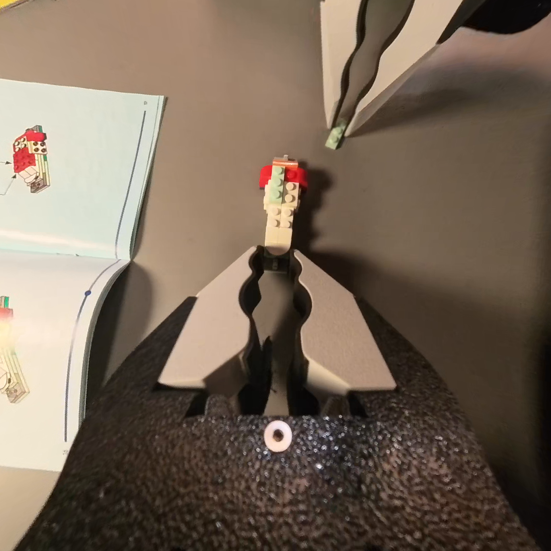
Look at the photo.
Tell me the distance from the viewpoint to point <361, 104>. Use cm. About 14.5 cm
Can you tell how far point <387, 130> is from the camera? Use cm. About 17.6 cm
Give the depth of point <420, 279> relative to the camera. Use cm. About 15.5 cm
